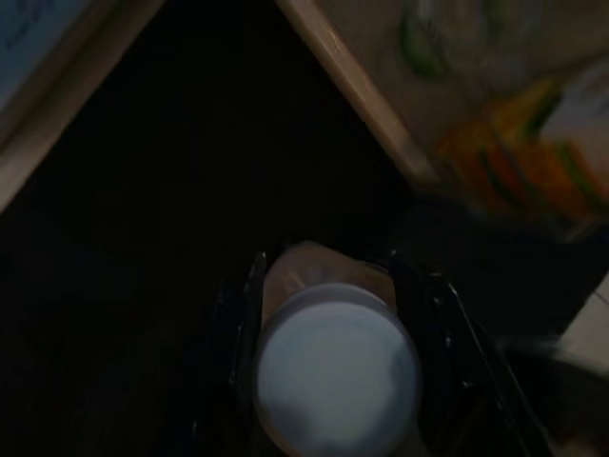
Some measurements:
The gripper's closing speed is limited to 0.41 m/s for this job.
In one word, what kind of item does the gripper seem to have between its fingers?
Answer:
Container
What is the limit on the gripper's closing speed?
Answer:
0.41 m/s
the depth at the point at (336, 374)? Round it.
Answer:
8 centimeters
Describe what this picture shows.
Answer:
A dim, blurry view shows a round pale-topped object between dark gripper fingers over a black surface, with a tray or box with orange and green patterning at the upper right and part of another edged object at the upper left.
So how far away from us is the point at (226, 309) in this picture? Round it.
Answer:
8 centimeters
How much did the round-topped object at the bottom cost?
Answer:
Can't tell from the photo.
Give the depth of the point at (241, 337) relative to the camera. Round it.
Answer:
8 centimeters
